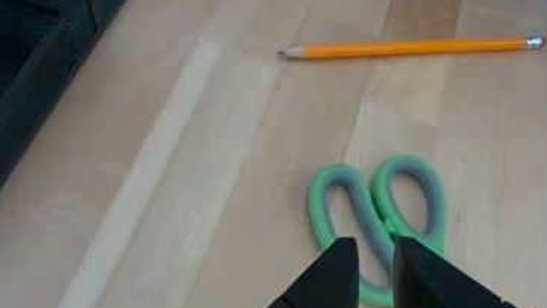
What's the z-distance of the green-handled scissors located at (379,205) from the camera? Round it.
~24 cm.
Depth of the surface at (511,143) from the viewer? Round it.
~28 cm.
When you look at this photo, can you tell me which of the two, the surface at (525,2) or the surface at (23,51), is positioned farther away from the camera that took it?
The surface at (525,2).
